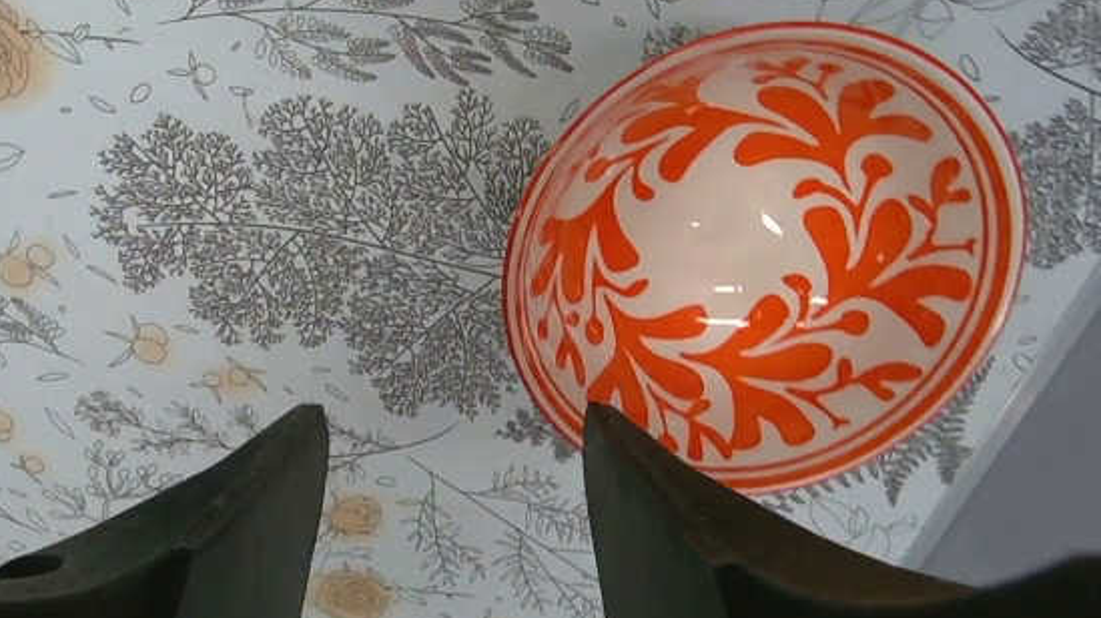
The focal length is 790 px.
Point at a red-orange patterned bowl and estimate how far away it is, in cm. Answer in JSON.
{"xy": [769, 245], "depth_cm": 21.5}
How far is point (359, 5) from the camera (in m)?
0.21
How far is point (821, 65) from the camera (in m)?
0.17
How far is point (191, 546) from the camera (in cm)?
8.0
